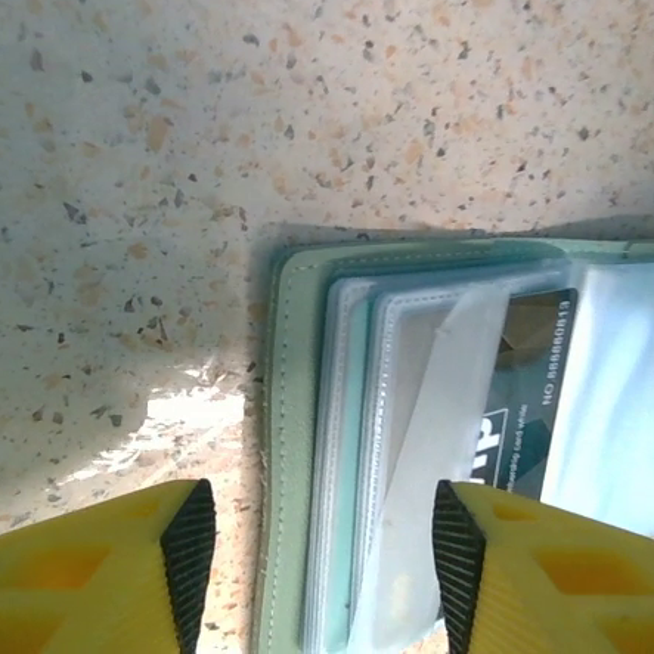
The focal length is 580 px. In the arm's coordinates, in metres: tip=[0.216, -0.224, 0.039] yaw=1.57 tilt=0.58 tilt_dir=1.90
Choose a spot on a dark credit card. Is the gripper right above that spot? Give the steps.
Dark credit card: pixel (538, 374)
Going straight down, the gripper lands at: (245, 427)
Error right in the image ~ 0.072 m
Error up in the image ~ 0.002 m
Image right, in the arm's axes = (cos(yaw), sin(yaw)) = (cos(1.57), sin(1.57)) = (0.001, 1.000)
Image up, in the arm's axes = (-sin(yaw), cos(yaw)) = (-1.000, 0.001)
Move = error right * image right + error up * image up = 0.072 * (0.001, 1.000) + 0.002 * (-1.000, 0.001) = (-0.002, 0.072) m
New position = tip + move = (0.216, -0.224) + (-0.002, 0.072) = (0.214, -0.152) m
Length of the move = sqrt((-0.002)**2 + 0.072**2) = 0.072 m
Lined up (within 0.02 m)? 0.072 >= 0.02, so no
